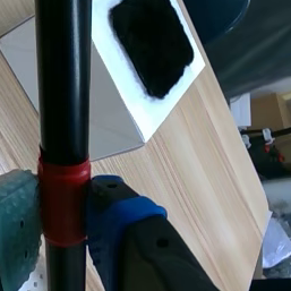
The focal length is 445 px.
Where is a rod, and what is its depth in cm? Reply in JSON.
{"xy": [64, 57], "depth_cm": 9.7}
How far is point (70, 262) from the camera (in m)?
0.125
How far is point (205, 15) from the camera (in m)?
0.632
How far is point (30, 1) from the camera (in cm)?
36.7
